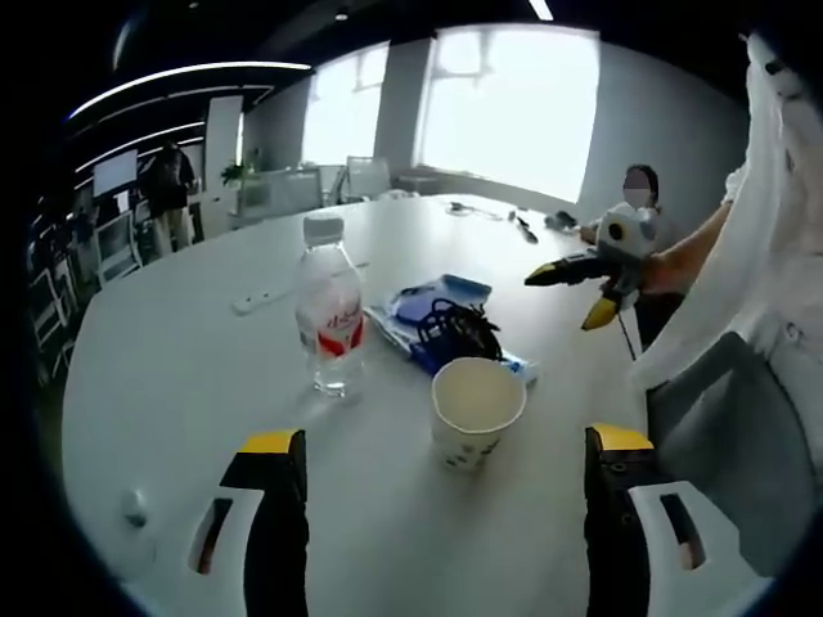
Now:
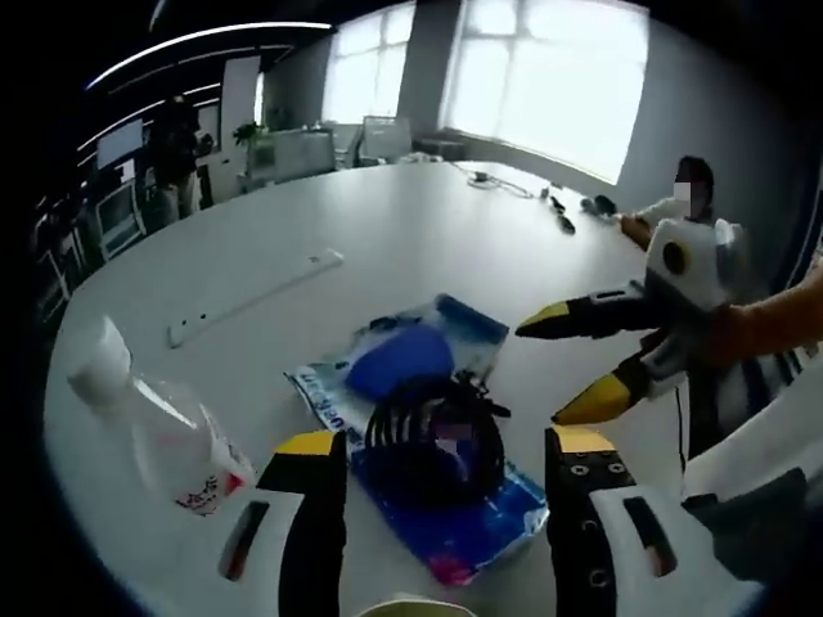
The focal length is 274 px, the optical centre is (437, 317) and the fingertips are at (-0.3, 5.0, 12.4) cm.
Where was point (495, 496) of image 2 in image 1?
[502, 361]
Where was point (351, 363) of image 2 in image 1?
[396, 308]
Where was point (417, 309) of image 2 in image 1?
[430, 282]
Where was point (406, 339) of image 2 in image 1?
[427, 297]
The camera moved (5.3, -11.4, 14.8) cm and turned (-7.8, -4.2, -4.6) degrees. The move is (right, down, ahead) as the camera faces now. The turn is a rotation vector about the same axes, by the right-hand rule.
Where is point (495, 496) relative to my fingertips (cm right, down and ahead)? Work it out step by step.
In image 1: (502, 361)
Lens distortion: too large to triangulate
Depth ≈ 16.9 cm
Right of the camera ≈ 4.3 cm
Down from the camera ≈ 13.4 cm
Offset = (right, down, depth) − fingertips = (4.3, 13.4, 16.9) − (-0.3, 5.0, 12.4) = (4.6, 8.4, 4.5) cm
Would the fingertips close on that exact spot? no
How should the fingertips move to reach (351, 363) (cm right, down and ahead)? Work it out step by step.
In image 1: (396, 308)
Lens distortion: small
Corrected for the turn = (396, 308) rotated by (7.8, 4.2, 4.6) degrees = (418, 268)
Parallax in y = 268 − 363 = -95 px
Pixels from centre = 268 − 317 = -49 px
Depth = (focal length × move down − pixels from centre × move ahead) ÷ parallax = (274 × (-11.4) − (-49) × 14.8) ÷ (-95) = (-3123.6 − (-725.2)) ÷ (-95) = -2398.4 ÷ (-95) = 25.2 cm
Right of the camera ≈ -8.3 cm
Down from the camera ≈ 4.4 cm
Offset = (right, down, depth) − fingertips = (-8.3, 4.4, 25.2) − (-0.3, 5.0, 12.4) = (-8.0, -0.6, 12.8) cm
Would the fingertips close on that exact spot? no
